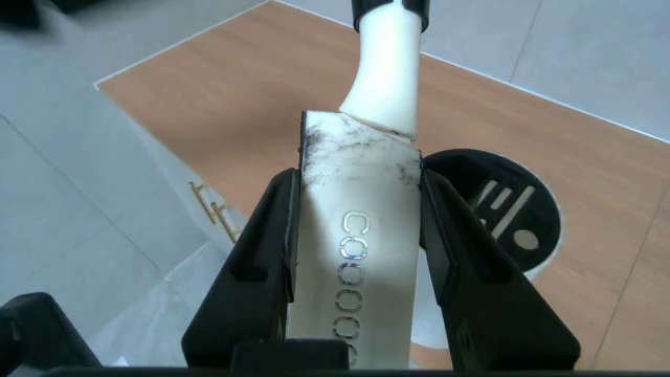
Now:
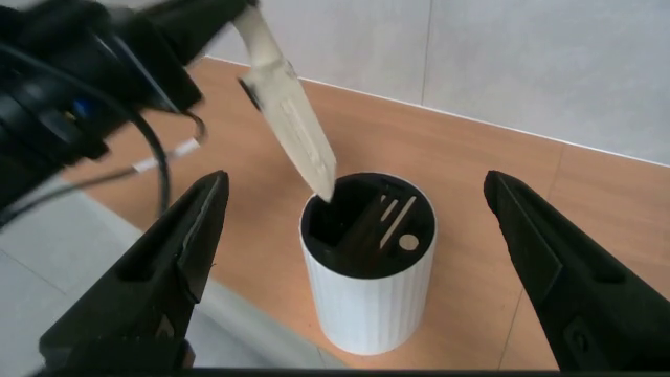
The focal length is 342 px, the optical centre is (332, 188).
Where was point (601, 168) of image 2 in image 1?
out of view
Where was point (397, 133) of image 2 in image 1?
[477, 110]
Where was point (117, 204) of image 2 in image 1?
[175, 145]
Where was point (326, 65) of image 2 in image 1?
hidden
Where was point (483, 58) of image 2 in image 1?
[605, 33]
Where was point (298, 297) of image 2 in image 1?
hidden
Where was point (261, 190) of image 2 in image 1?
hidden
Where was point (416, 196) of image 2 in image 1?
[535, 187]
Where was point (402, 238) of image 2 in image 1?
[518, 233]
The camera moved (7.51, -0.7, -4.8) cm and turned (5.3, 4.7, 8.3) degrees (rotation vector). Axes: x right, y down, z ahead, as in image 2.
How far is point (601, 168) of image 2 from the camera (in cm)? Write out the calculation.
Match in image 1: out of view, so can't triangulate
Estimated depth ≈ 68.5 cm
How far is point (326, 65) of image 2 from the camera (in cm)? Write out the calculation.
Match in image 1: hidden, so can't triangulate
Estimated depth ≈ 91.6 cm
